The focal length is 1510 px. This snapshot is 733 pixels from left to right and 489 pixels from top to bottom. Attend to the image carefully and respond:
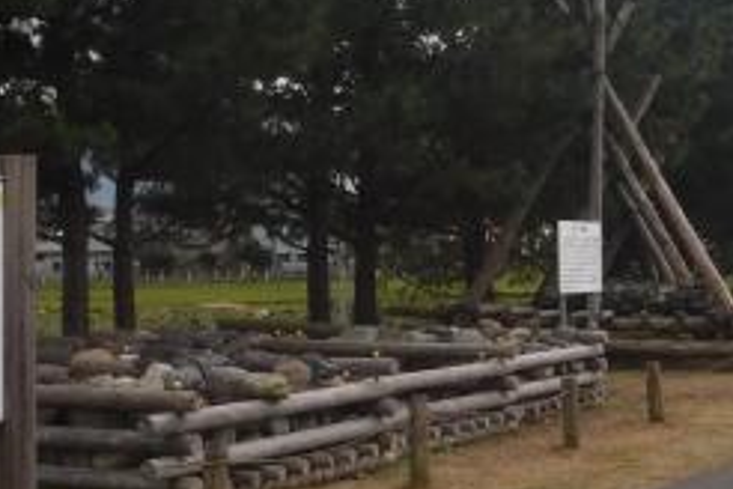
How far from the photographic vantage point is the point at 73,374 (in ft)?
38.6

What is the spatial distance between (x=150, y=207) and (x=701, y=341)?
28.1 feet

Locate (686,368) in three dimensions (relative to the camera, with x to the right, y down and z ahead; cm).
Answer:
(478, 184, 2264)

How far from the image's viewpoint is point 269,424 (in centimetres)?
1141

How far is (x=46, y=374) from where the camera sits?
38.4 ft

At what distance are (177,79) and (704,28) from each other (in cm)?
1496

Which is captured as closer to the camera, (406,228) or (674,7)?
(406,228)

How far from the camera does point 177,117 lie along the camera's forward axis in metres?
15.0

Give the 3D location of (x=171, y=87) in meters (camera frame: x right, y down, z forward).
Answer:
(-1.87, -1.50, 14.42)

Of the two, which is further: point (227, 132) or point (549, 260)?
point (549, 260)

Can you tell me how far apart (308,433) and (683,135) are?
55.6ft

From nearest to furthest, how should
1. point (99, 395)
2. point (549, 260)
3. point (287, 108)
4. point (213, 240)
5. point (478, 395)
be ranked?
1. point (99, 395)
2. point (478, 395)
3. point (287, 108)
4. point (213, 240)
5. point (549, 260)

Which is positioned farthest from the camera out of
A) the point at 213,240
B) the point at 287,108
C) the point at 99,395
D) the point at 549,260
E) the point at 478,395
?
the point at 549,260

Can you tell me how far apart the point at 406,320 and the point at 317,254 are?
2.65 m

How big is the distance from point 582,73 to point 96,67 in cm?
954

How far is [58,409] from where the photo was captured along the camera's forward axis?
11068mm

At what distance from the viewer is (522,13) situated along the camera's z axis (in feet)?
66.3

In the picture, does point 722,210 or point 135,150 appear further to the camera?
point 722,210

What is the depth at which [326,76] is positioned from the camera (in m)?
19.7

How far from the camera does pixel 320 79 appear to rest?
64.2 feet

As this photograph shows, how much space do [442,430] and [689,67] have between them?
1305 cm

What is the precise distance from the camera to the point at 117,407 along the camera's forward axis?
10.6 m

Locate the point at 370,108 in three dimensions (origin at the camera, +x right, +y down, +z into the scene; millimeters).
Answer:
(55, -1661, 18417)
